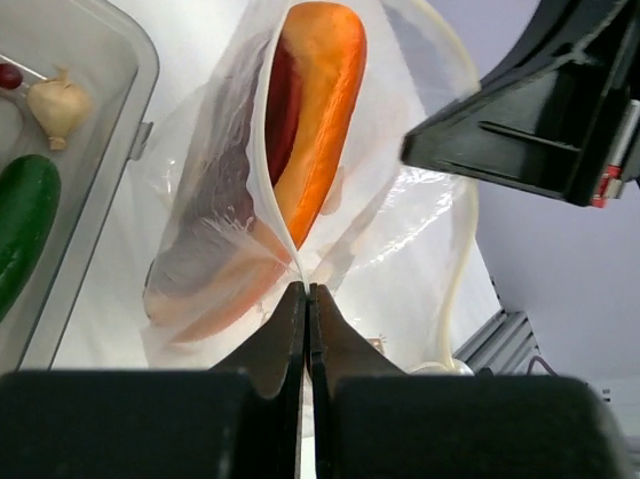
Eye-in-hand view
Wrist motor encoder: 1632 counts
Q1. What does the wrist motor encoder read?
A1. The wrist motor encoder reads 1632 counts.

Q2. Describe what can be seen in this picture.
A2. Black gripper jaws are at a clear plastic bag containing an orange-brown bun with a dark red sausage, with a grey bin holding a green vegetable and a garlic-like bulb to the left and another dark mechanical part at the upper right.

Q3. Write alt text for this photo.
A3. A dark gripper holds the edge of a translucent plastic bag with a toy hot dog inside, beside a grey container of vegetables.

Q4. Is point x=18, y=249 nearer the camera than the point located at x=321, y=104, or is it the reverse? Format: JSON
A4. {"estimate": "point located at x=321, y=104"}

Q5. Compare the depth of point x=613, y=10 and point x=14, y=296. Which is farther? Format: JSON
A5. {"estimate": "point x=14, y=296"}

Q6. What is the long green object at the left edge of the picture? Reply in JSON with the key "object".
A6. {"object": "toy cucumber or similar green vegetable"}

